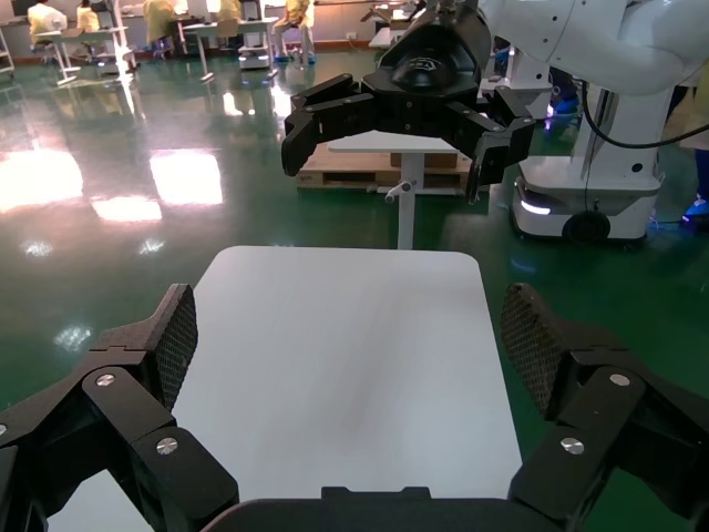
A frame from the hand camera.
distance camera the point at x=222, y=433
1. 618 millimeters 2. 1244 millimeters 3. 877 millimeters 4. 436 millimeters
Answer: 1.
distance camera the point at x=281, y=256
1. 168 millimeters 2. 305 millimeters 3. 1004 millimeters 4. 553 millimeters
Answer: 3.
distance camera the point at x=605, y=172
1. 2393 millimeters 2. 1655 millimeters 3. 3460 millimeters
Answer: 1.
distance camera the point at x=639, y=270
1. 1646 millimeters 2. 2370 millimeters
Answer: 2.
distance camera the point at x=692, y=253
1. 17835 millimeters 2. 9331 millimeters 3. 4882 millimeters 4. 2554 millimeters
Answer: 4.
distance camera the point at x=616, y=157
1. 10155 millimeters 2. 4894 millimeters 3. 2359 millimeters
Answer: 3.
